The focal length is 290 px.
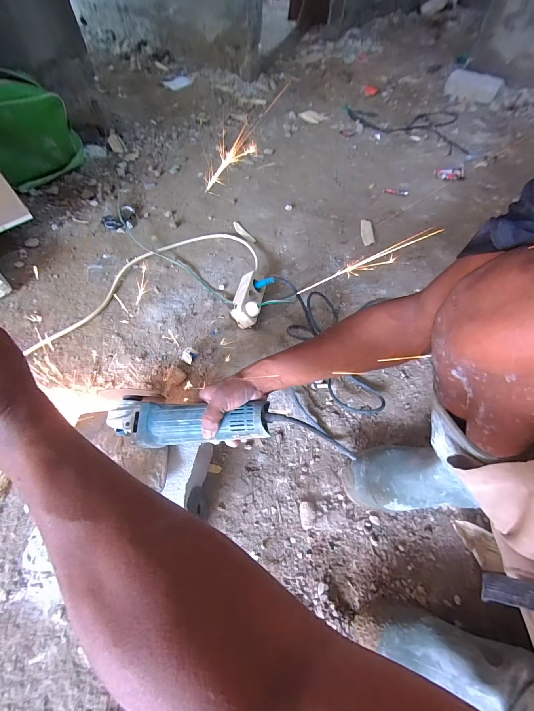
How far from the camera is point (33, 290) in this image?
0.743 m

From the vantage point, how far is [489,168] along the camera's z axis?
3.535 feet

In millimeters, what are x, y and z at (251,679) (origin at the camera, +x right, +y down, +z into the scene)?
(-7, 143, 131)

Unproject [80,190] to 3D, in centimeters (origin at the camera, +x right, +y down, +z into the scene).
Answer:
(-61.4, -54.8, 96.1)

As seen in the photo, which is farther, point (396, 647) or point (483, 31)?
point (483, 31)

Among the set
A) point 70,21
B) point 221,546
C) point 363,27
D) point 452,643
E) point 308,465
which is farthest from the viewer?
point 363,27

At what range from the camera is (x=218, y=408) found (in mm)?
398

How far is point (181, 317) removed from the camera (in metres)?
0.723

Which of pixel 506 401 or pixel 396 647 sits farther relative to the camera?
pixel 396 647

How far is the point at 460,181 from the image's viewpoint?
104.2 cm

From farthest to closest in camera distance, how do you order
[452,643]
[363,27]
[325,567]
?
[363,27]
[325,567]
[452,643]

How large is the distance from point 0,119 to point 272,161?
84.3 cm

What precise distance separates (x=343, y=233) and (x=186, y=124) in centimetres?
96.0

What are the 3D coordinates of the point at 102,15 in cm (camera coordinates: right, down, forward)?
(-94.0, -195.1, 164.3)

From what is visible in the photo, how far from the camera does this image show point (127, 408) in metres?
0.447

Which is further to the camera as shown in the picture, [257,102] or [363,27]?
[363,27]

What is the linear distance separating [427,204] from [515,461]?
101.2 cm

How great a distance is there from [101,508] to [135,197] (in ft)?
3.546

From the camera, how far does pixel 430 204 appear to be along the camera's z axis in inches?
38.46

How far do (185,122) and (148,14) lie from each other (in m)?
0.878

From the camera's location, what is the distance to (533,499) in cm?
24.5

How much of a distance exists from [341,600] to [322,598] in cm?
3.1

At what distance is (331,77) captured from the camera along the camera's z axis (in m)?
1.498
